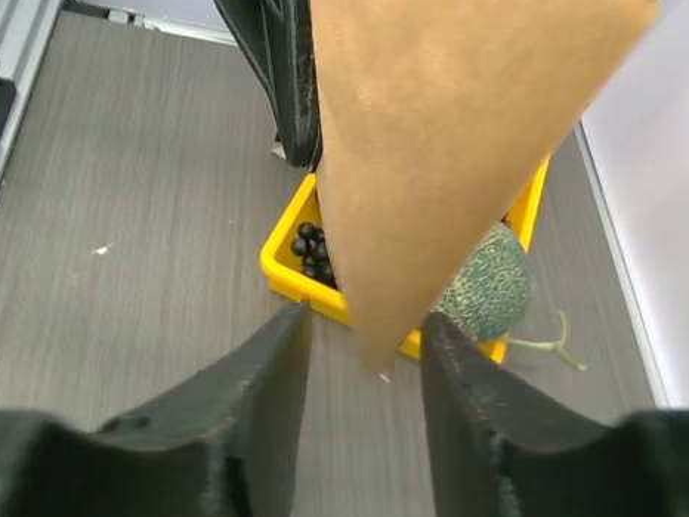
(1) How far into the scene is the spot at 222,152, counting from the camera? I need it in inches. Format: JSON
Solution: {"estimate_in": 25.7}
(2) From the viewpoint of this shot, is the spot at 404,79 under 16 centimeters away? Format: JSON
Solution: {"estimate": true}
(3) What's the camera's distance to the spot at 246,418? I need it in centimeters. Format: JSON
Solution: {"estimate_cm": 8.1}
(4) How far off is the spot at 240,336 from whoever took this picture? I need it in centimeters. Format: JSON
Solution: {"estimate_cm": 55.2}
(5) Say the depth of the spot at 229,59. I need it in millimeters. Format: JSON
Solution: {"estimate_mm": 727}
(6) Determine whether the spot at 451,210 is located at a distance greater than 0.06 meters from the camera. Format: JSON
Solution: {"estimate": true}
